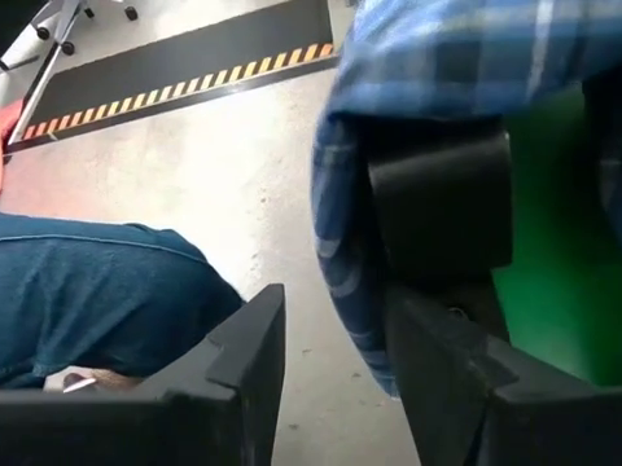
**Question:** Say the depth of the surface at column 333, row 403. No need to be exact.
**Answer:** The surface at column 333, row 403 lies at roughly 83 centimetres from the camera.

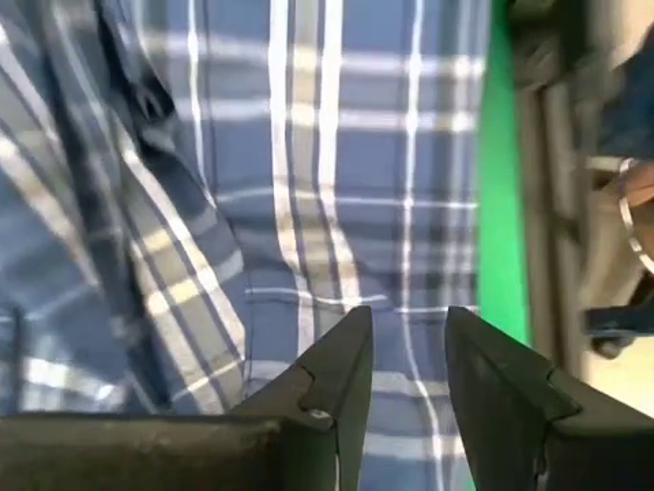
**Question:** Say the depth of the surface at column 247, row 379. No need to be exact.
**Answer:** The surface at column 247, row 379 lies at roughly 16 centimetres from the camera.

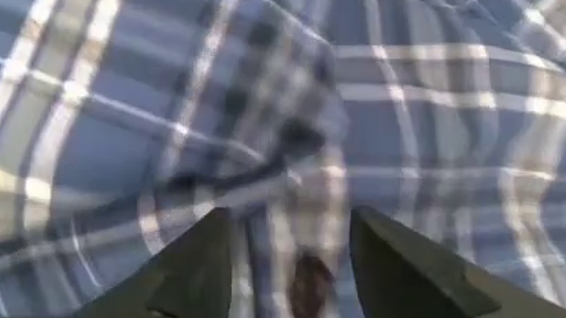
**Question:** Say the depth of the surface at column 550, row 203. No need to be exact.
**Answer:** The surface at column 550, row 203 lies at roughly 20 centimetres from the camera.

